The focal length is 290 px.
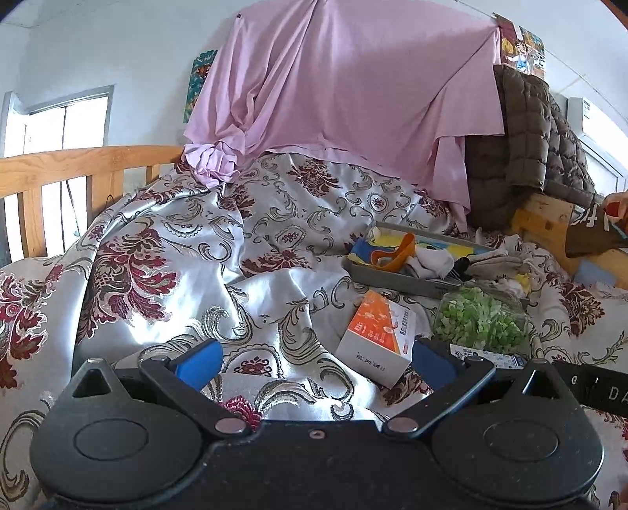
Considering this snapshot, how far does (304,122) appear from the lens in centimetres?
107.9

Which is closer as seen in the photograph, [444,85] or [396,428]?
[396,428]

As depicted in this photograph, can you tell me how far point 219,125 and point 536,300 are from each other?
49.25 inches

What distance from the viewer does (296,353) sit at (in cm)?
30.4

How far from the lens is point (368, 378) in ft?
1.00

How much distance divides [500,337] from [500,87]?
3.084ft

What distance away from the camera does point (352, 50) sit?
1.02 meters

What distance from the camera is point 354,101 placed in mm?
1064

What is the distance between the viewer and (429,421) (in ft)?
0.20

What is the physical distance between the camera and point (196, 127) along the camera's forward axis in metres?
1.07

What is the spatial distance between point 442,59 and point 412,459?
150.6 centimetres

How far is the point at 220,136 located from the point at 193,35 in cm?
63.9

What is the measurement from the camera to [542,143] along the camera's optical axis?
0.65 metres

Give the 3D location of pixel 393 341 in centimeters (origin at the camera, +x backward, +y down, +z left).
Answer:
(-30.9, 7.7, -8.3)

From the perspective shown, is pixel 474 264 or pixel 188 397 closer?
pixel 188 397

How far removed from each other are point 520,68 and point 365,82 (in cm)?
94.1

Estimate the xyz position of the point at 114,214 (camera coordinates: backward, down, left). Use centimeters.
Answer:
(-37.4, -9.0, 31.9)

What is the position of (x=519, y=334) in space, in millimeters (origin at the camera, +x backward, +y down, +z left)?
(-345, 91, -292)

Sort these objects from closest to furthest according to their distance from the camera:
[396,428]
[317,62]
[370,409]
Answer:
[396,428] < [370,409] < [317,62]

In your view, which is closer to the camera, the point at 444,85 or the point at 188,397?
the point at 188,397

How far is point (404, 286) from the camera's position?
51.0 centimetres

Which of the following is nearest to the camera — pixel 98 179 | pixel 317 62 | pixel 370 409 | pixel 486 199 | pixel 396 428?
pixel 396 428

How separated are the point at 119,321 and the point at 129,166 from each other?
0.53 metres
